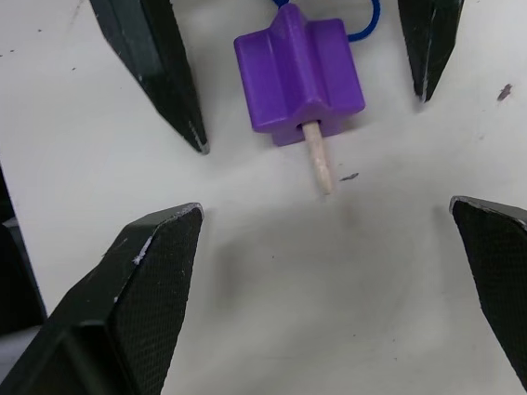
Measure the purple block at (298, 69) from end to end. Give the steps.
True size ≈ 3.2 cm
Edges: (284, 5), (309, 120)
Apparent size = √((309 − 284)² + (120 − 5)²) = 118 px
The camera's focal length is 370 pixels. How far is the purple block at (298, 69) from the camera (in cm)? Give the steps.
Distance = focal length × true size ÷ apparent size = 370 × 3.2 ÷ 118 = 10.0 cm
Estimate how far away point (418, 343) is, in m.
0.108
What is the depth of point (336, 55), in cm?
10.4
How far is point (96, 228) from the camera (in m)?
0.113
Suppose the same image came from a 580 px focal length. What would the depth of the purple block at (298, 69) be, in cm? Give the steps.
Distance = focal length × true size ÷ apparent size = 580 × 3.2 ÷ 118 = 15.7 cm
